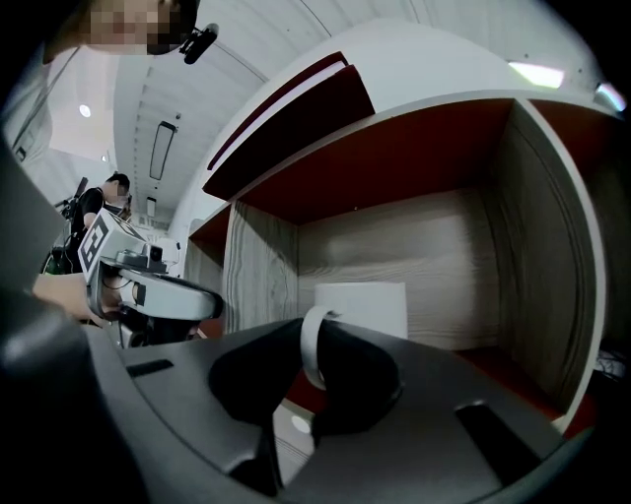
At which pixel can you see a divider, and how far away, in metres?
(258, 281), 0.202 metres

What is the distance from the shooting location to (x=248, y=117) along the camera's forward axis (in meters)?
0.121

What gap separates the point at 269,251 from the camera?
225 mm

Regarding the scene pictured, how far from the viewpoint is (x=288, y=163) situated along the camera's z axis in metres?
0.130

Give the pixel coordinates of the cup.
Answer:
(360, 308)

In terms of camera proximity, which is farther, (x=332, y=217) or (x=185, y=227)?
(x=185, y=227)

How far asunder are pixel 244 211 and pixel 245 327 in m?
0.157

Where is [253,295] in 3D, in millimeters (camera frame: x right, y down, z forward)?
(-83, 65, 191)

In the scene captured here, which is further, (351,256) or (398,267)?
(351,256)

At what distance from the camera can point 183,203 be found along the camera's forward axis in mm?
1710

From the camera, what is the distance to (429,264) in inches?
6.21

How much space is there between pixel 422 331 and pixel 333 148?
0.223m

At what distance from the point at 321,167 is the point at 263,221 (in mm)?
127

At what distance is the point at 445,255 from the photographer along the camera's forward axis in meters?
0.148

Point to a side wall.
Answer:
(541,277)

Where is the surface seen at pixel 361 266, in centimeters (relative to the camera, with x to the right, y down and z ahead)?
(6.8, 2.5, 20.9)

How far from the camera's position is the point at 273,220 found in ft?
0.780

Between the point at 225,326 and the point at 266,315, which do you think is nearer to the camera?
the point at 225,326

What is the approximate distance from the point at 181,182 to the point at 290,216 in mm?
3415

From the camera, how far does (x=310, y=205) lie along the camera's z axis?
21.2 centimetres
